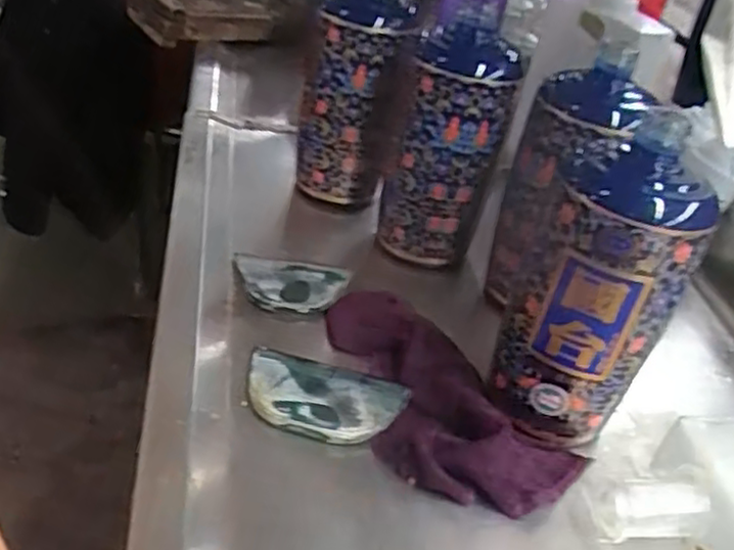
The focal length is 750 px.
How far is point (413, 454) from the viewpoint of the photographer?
39.5 cm

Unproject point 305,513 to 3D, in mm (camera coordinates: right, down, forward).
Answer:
(-30, 116, 365)

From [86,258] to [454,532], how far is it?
1.30 metres

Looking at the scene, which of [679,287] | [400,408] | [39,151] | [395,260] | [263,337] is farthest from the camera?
[39,151]

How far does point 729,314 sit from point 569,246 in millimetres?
335

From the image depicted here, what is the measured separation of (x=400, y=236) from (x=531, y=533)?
25.5 cm

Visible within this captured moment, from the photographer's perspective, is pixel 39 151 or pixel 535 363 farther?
pixel 39 151

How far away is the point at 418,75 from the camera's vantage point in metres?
0.51

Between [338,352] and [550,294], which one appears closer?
[550,294]

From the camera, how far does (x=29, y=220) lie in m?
1.36

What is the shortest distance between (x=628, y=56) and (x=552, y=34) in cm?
25.0

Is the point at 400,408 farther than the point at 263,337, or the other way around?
the point at 263,337

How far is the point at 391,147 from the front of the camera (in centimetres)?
55.0

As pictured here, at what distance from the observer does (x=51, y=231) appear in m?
1.43

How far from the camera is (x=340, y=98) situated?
0.57 metres

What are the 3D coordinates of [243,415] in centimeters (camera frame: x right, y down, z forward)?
(-6.9, 7.9, 41.9)

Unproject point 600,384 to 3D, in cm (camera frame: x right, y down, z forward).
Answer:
(12.6, 5.9, 40.3)

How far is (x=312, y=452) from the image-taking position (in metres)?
0.40

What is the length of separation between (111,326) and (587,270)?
108.6 centimetres

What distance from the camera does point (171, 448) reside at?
1.265 ft

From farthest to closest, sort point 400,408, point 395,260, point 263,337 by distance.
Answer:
point 395,260, point 263,337, point 400,408

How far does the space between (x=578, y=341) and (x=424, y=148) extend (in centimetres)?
19.1

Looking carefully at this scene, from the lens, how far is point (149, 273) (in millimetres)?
1567
